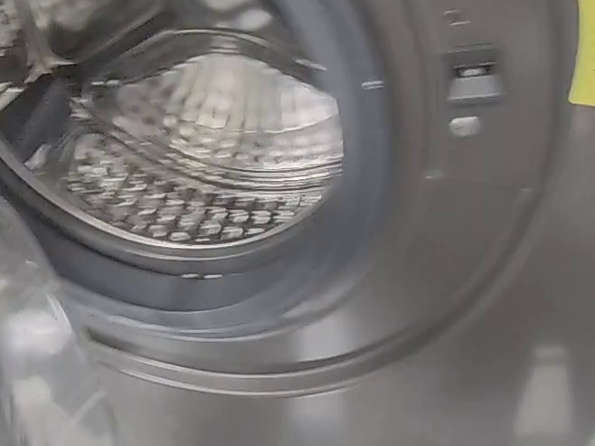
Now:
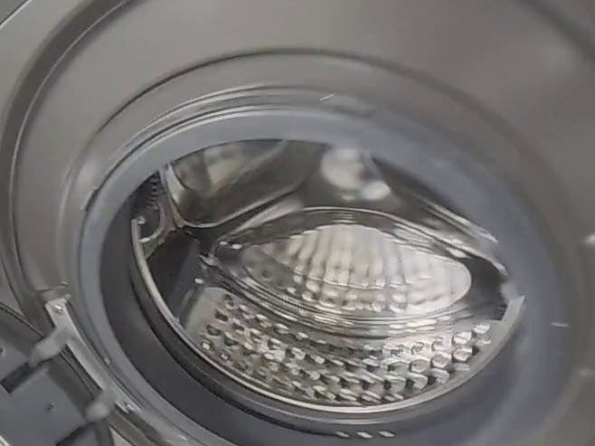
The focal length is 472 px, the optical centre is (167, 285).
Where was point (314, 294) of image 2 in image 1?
[186, 136]
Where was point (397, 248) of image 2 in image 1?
[275, 82]
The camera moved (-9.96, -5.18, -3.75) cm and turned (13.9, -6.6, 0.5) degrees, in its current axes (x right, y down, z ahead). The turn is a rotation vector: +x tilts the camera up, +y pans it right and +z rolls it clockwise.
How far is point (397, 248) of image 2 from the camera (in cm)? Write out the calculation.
In image 1: (275, 82)
Lens distortion: too large to triangulate
Estimated depth ≈ 51.7 cm
